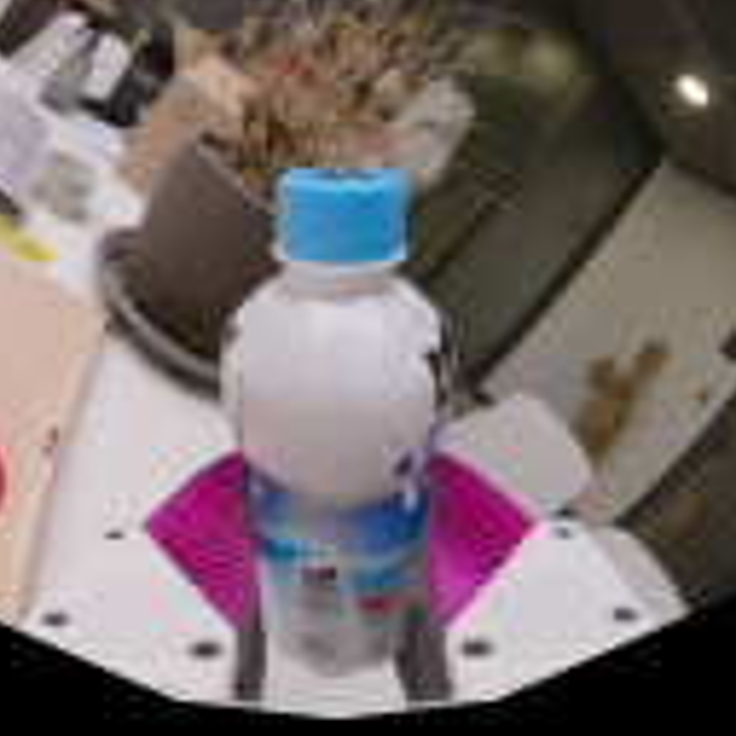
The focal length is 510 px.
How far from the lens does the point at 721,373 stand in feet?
9.238

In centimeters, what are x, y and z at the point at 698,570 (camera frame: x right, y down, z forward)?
(212.4, 146.9, 253.3)

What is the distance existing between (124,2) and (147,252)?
216.0cm

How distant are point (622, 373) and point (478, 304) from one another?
1.242 m

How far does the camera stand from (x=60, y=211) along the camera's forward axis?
53.7 centimetres

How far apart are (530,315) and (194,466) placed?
12.939ft

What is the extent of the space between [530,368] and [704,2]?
9.966 feet

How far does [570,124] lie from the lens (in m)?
3.074

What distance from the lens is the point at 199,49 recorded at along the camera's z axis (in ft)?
2.365

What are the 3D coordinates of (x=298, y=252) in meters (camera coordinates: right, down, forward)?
(-0.014, -0.022, 0.096)

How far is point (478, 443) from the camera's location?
1.397 m

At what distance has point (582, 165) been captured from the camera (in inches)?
130.51

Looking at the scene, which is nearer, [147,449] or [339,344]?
[339,344]

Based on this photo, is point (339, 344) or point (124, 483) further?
point (124, 483)

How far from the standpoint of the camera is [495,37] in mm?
2475

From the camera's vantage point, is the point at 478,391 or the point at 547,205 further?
the point at 478,391

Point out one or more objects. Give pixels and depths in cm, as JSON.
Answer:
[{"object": "blue cap", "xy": [344, 211], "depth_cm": 9.1}, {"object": "bottle", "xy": [339, 425], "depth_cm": 9.9}]

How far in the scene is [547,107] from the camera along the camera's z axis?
115.74 inches
